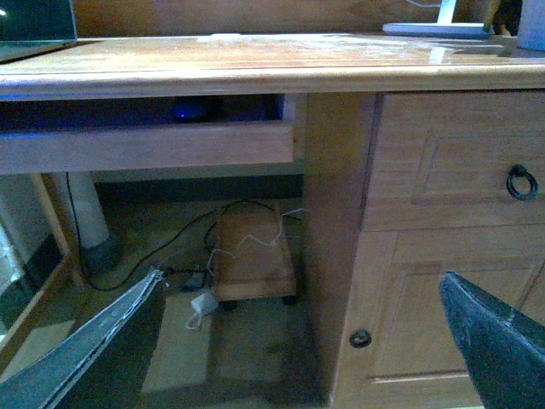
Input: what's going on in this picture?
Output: it shows a wooden desk with drawers on the right and some cables lying on the floor underneath, with dark gripper fingers at the bottom corners.
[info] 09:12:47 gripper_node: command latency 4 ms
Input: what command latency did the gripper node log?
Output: 4 ms
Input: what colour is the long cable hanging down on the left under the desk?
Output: black
Input: From this vantage point, how far off is the spot @ (146, 145)? In centimeters, please. Tell me briefly.
Output: Somewhere near 38.4 cm.
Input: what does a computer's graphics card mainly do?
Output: renders images for the display
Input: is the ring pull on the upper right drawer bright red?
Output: no, it's dark, nearly black
Input: Find the distance between the spot @ (192, 110) and the camera. In centimeters, please. Answer in a sentence.
Output: Its depth is about 38.9 cm.
Input: What's the 3D distance the point at (513, 86) to the spot @ (146, 145)? In centimeters, please. Tell me briefly.
Output: Straight line: 41.6 cm.
Input: Which is closer: the point at (56, 275), the point at (527, 127)? Answer in a sentence.
Output: It's the point at (527, 127).
